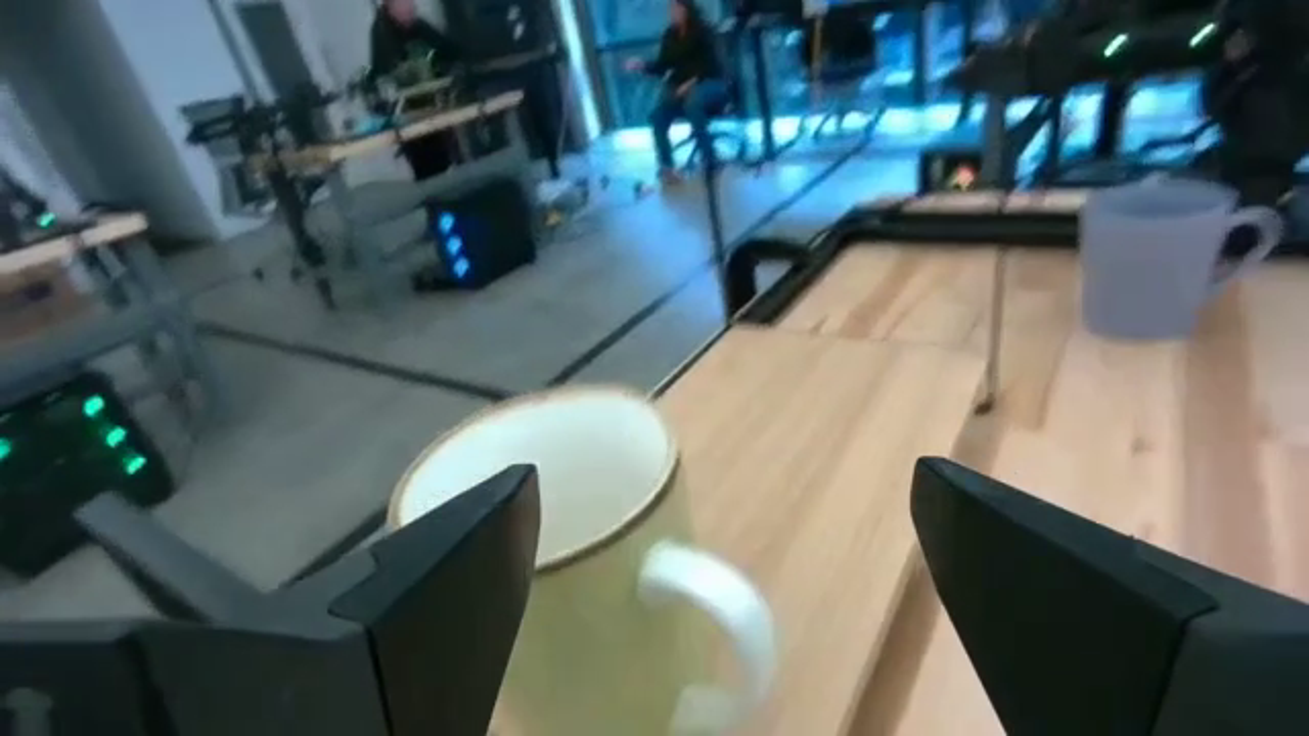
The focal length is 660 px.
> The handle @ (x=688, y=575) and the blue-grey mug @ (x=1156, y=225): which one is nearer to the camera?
the handle
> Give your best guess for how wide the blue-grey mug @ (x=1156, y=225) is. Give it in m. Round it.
Around 0.13 m across.
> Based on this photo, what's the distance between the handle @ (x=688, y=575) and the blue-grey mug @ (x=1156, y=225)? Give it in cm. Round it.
roughly 46 cm
